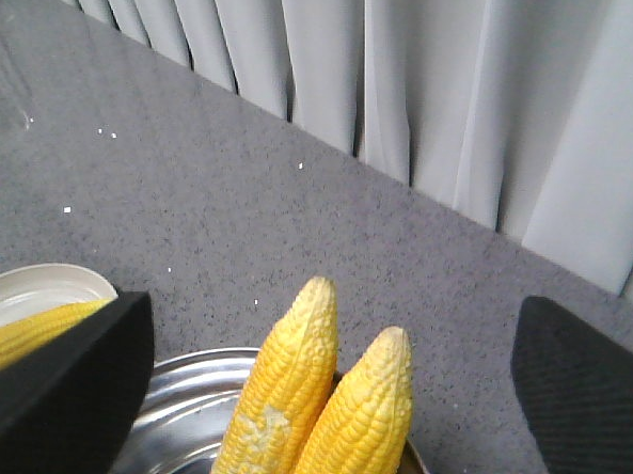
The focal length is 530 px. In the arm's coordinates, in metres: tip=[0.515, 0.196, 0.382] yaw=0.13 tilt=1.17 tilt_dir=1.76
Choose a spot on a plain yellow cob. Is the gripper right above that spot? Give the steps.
Plain yellow cob: at (359, 433)
Spot straight below the gripper: below the image
Error right in the image ≈ -0.005 m
Error up in the image ≈ 0.033 m
Image right, in the arm's axes = (cos(yaw), sin(yaw)) = (cos(0.13), sin(0.13)) = (0.992, 0.130)
Image up, in the arm's axes = (-sin(yaw), cos(yaw)) = (-0.130, 0.992)
Move = error right × image right + error up × image up = -0.005 × (0.992, 0.130) + 0.033 × (-0.130, 0.992) = (-0.009, 0.032) m
Target = tip + move = (0.515, 0.196) + (-0.009, 0.032) = (0.506, 0.228) m
Distance to move = √((-0.009)² + 0.032²) = 0.033 m
Lined up (within 0.02 m)? 0.033 ≥ 0.02, so no
